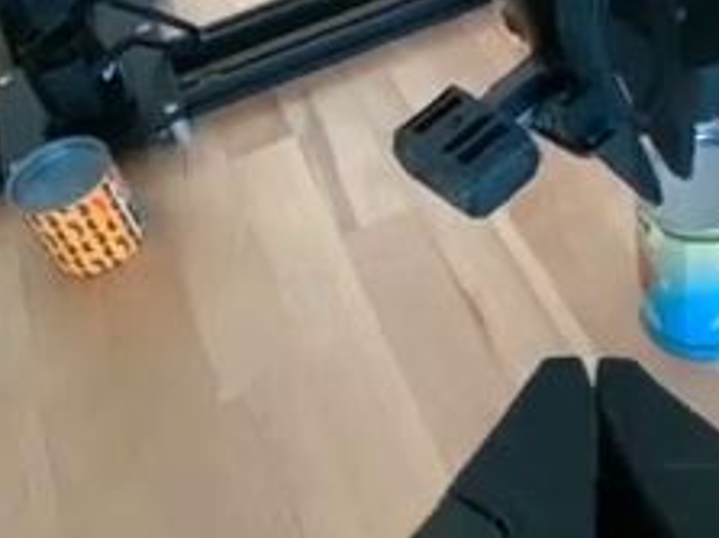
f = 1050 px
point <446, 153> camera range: 37.1 centimetres
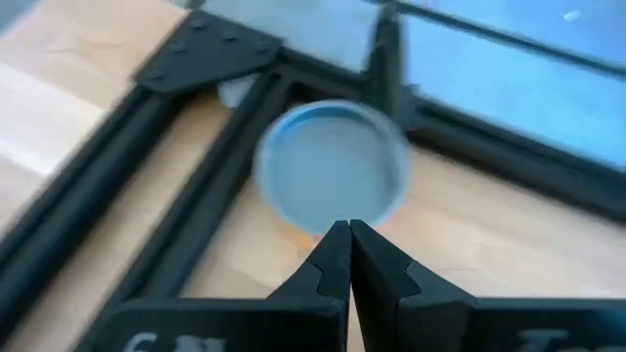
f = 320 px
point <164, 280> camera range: 13.2 centimetres
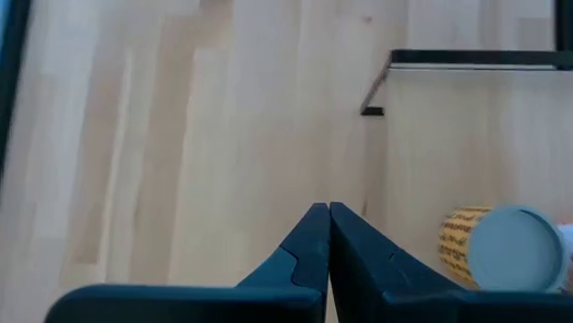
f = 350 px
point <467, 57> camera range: 27.0 centimetres
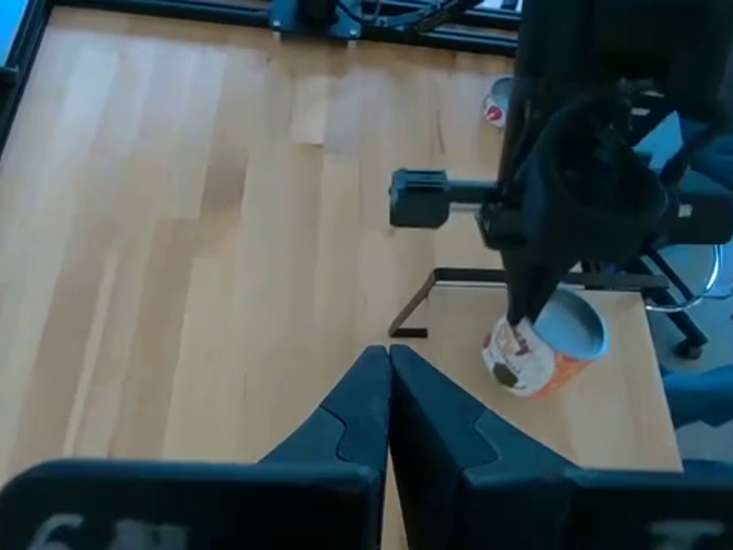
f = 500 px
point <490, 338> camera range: 39.6 centimetres
